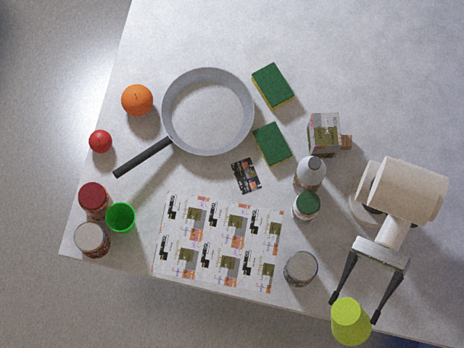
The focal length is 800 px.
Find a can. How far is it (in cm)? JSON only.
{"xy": [301, 269], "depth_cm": 186.2}
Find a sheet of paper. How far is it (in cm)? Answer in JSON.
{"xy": [218, 241], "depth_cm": 198.6}
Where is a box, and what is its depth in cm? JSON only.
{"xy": [324, 135], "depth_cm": 193.9}
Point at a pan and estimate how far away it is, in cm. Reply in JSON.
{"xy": [201, 114], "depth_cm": 206.6}
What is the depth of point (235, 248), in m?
1.983
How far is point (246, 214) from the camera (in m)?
2.004
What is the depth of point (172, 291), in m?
2.727
